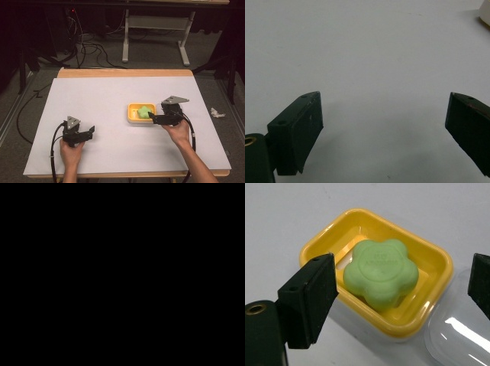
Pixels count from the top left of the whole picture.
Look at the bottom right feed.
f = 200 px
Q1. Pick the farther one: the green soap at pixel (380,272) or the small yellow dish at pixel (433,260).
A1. small yellow dish

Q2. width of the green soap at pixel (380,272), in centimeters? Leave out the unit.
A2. 7

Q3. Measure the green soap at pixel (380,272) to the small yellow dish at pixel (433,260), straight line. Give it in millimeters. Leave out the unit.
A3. 58

